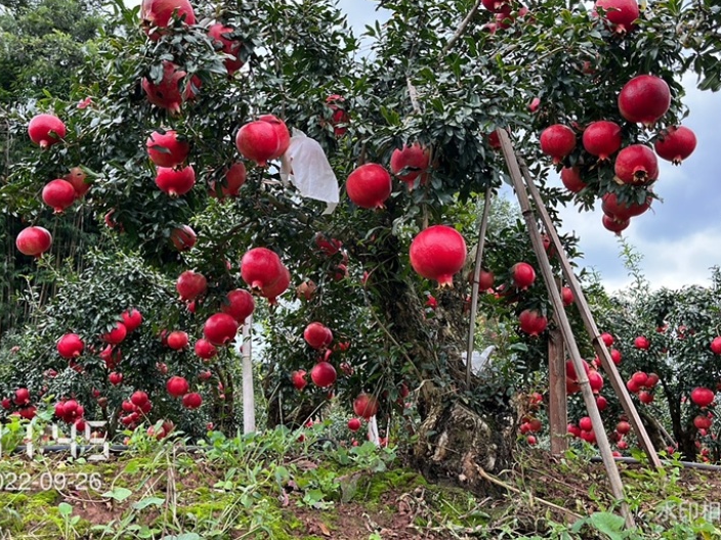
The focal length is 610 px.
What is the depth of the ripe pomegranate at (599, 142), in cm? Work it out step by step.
Edges: (602, 120), (601, 160)
True size ≈ 13.5 cm
Size in the image = sqrt((602 - 601)^2 + (160 - 120)^2) = 40 px
Depth = focal length * true size / size in the image = 610 * 13.5 / 40 = 205.9 cm
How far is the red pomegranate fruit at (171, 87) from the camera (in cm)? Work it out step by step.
Edges: (144, 77), (187, 100)
True size ≈ 15.1 cm
Size in the image = sqrt((187 - 144)^2 + (100 - 77)^2) = 49 px
Depth = focal length * true size / size in the image = 610 * 15.1 / 49 = 188.0 cm
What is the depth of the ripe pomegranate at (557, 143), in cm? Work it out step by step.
Edges: (557, 123), (557, 162)
True size ≈ 14.0 cm
Size in the image = 162 - 123 = 39 px
Depth = focal length * true size / size in the image = 610 * 14.0 / 39 = 219.0 cm
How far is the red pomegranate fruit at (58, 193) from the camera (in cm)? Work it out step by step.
Edges: (45, 204), (71, 184)
True size ≈ 12.6 cm
Size in the image = sqrt((71 - 45)^2 + (204 - 184)^2) = 33 px
Depth = focal length * true size / size in the image = 610 * 12.6 / 33 = 232.9 cm
